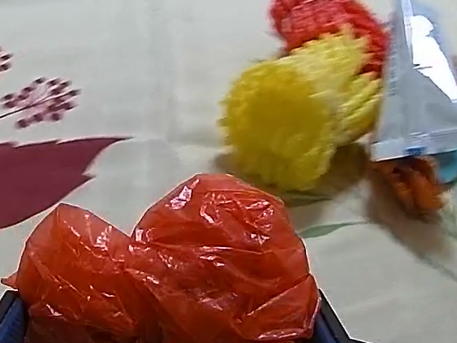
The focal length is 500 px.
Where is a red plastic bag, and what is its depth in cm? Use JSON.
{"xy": [210, 297], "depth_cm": 9.5}
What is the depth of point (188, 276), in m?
0.097
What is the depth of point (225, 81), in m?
0.263
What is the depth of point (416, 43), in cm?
19.9
